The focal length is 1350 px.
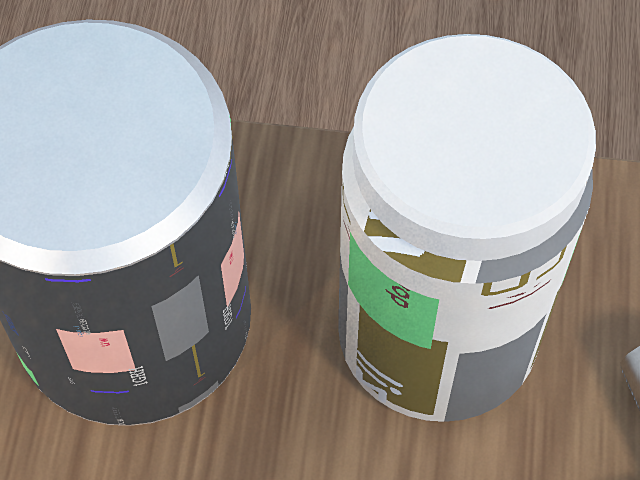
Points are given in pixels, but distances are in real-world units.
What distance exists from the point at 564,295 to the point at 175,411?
0.422ft

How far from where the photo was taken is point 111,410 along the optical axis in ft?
1.297

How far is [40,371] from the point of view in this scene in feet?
1.267

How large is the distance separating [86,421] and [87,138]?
0.116m

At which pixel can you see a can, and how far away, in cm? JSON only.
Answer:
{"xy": [118, 222], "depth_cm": 31.8}

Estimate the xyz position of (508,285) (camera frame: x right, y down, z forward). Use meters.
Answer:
(0.045, 0.011, 0.326)

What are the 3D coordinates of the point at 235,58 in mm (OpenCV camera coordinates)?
(-80, -172, 1279)

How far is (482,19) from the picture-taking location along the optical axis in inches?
51.18

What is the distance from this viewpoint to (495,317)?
34.1cm

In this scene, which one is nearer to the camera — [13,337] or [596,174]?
[13,337]

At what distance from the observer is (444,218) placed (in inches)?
12.10

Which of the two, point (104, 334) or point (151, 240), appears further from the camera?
point (104, 334)

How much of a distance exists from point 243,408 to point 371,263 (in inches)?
3.78

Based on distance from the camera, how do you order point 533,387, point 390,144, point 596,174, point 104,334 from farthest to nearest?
1. point 596,174
2. point 533,387
3. point 104,334
4. point 390,144

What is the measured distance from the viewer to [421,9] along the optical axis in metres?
1.306

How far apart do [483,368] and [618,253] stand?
0.090 meters

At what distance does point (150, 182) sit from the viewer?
32.3 centimetres

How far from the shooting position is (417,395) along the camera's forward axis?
0.389m
